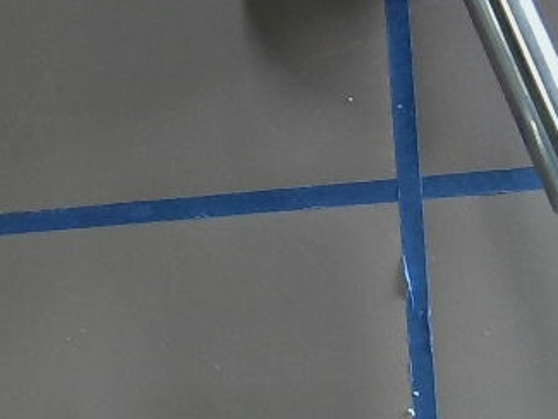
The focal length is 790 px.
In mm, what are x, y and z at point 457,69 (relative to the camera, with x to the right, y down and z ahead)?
(77, -60, 341)

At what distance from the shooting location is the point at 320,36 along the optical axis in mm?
354

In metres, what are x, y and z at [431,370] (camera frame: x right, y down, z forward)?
(0.065, 0.069, 0.332)

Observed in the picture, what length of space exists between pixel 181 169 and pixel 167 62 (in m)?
0.049

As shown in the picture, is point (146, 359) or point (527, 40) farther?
point (146, 359)

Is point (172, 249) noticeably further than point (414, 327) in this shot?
Yes

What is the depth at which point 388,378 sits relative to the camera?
335 mm

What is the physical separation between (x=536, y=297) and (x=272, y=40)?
161 millimetres

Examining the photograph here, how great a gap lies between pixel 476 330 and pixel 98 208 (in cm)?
17.7

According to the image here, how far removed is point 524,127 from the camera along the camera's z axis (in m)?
0.230

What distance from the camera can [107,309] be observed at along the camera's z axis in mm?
363

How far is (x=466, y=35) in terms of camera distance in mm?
341

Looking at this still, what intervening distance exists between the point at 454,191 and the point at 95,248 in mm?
163

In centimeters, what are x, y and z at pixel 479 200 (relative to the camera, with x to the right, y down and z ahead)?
(8.6, -0.4, 33.4)

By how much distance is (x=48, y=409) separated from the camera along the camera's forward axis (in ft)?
1.198

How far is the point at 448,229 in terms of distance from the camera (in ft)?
1.100

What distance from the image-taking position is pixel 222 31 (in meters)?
0.363

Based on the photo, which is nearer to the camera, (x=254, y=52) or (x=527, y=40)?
(x=527, y=40)

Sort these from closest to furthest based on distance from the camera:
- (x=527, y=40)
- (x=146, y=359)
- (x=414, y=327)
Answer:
1. (x=527, y=40)
2. (x=414, y=327)
3. (x=146, y=359)

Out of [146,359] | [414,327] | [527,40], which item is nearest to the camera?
[527,40]

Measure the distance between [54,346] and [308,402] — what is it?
0.119 m

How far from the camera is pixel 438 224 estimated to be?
33.6 centimetres

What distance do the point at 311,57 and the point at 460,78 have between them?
0.066 metres
